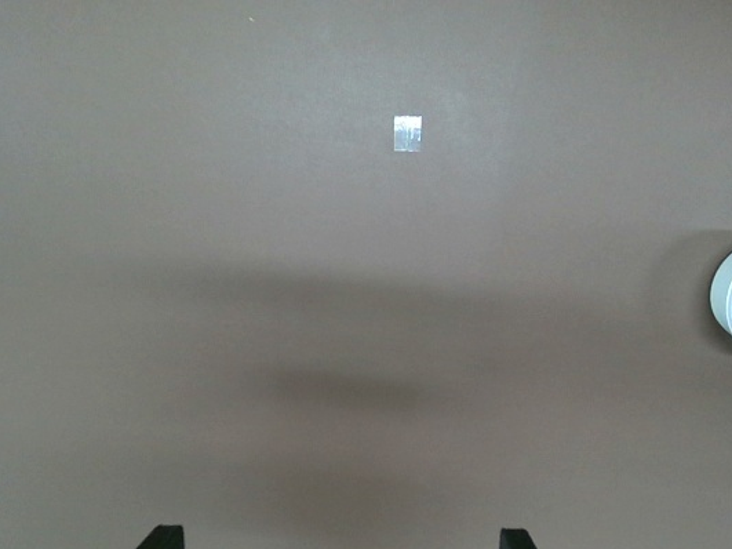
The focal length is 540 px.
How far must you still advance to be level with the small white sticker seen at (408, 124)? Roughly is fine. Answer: 33 centimeters
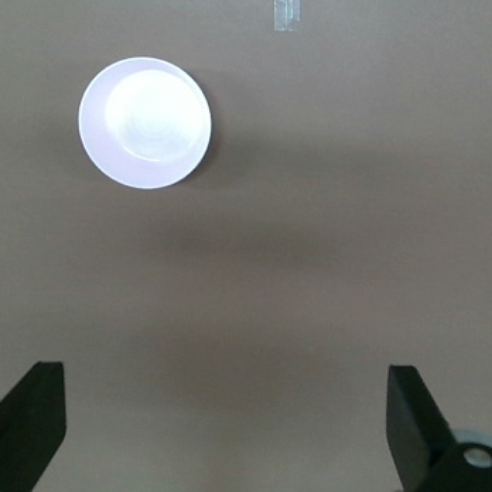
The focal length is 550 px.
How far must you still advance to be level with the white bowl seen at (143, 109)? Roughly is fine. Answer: 38 centimeters
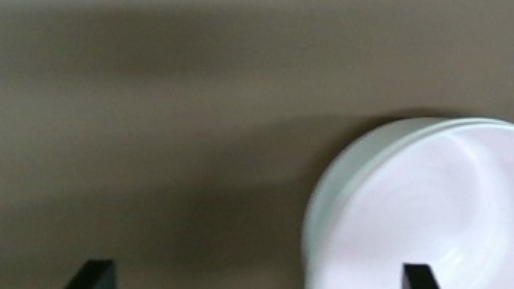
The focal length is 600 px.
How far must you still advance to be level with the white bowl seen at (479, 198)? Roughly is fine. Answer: 10 centimeters
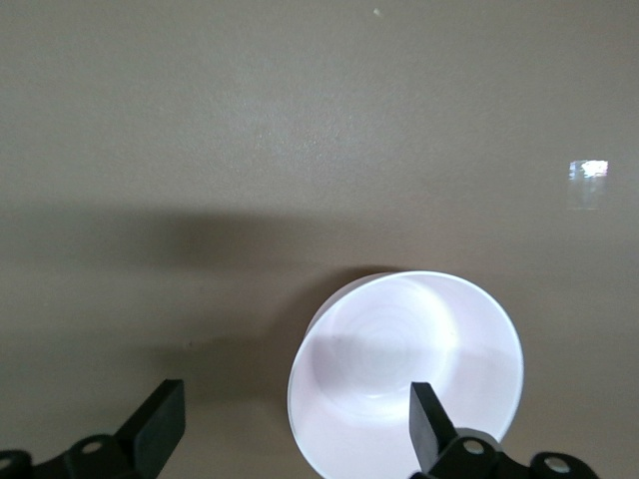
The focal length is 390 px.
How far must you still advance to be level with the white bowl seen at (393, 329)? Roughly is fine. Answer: 7 centimeters
